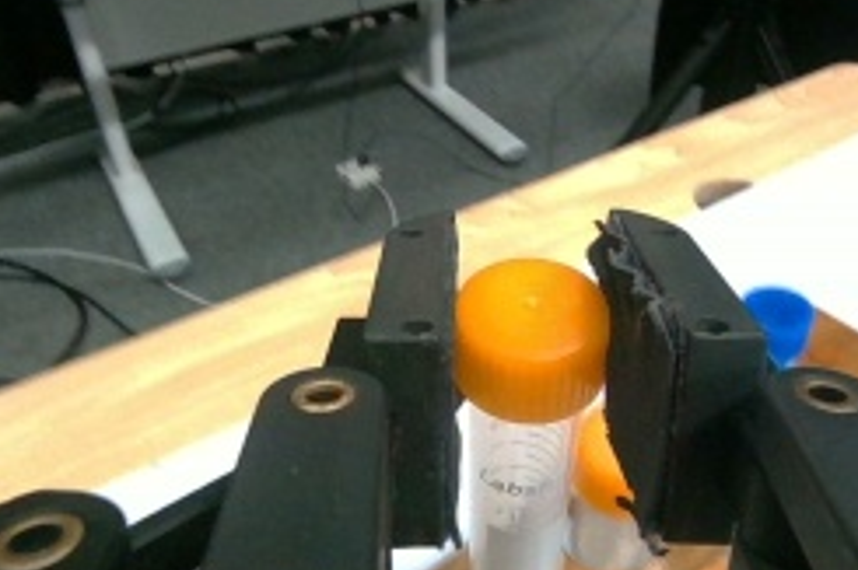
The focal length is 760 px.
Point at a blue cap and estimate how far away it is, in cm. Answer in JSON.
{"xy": [782, 309], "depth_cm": 17.4}
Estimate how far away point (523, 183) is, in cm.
157.0
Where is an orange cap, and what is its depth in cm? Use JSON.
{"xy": [534, 312], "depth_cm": 8.8}
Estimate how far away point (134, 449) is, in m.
0.318
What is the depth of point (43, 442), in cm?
32.1
